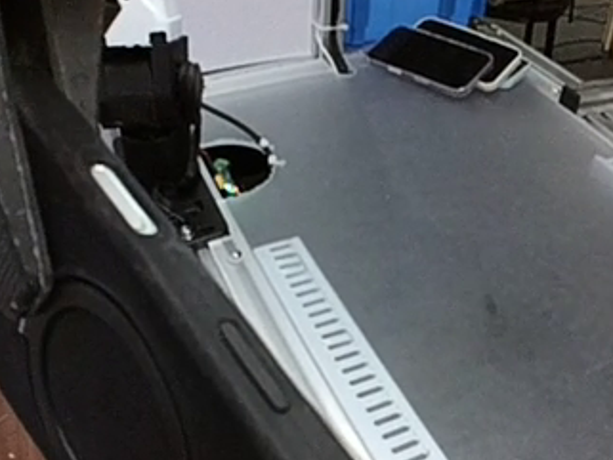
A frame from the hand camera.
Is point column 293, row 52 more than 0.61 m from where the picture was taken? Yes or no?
yes
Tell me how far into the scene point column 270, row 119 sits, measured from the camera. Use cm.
Roughly 67.3 cm.
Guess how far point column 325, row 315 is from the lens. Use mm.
Depth: 451 mm.
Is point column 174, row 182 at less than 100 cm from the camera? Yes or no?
yes
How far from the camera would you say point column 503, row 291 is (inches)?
The camera is 18.3 in from point column 503, row 291.
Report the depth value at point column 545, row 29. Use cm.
154.1 cm or so.
